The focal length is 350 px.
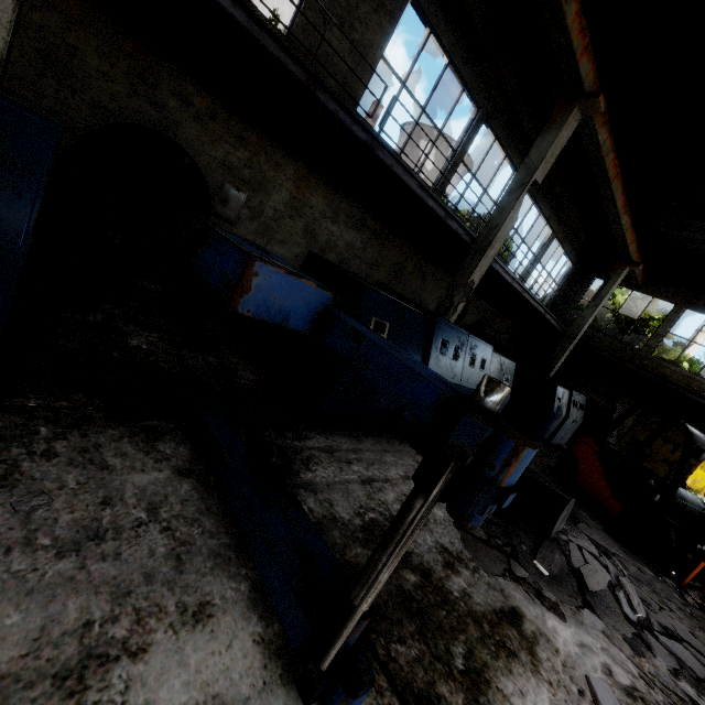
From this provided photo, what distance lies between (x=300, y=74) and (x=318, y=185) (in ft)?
11.5

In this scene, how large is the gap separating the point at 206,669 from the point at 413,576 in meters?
1.72

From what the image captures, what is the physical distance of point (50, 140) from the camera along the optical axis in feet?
6.79

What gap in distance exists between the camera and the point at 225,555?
217 centimetres

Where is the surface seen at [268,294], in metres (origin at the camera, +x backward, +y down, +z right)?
(-1.81, -0.30, -0.43)

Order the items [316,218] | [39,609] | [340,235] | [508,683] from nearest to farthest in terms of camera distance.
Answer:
[39,609], [508,683], [316,218], [340,235]

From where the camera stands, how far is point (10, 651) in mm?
1356

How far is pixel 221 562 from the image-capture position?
2.12 metres

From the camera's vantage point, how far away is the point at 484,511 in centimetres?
134

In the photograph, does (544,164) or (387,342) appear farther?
(544,164)

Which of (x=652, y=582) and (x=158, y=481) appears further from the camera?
(x=652, y=582)

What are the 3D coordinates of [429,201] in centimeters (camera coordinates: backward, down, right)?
(-784, -337, 170)

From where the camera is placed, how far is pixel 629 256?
15.0m

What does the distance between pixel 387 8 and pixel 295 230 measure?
16.6 feet

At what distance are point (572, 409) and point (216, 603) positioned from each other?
12.4m

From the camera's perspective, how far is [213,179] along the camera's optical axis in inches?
290

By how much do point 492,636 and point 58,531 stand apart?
9.84 ft

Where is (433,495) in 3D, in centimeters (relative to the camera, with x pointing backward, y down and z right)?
(-137, 55, 31)

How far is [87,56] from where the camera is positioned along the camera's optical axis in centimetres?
554

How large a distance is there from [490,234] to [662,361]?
45.0 ft

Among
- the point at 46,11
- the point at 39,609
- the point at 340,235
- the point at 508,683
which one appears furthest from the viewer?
the point at 340,235

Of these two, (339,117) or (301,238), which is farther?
(301,238)

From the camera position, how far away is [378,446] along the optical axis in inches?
184
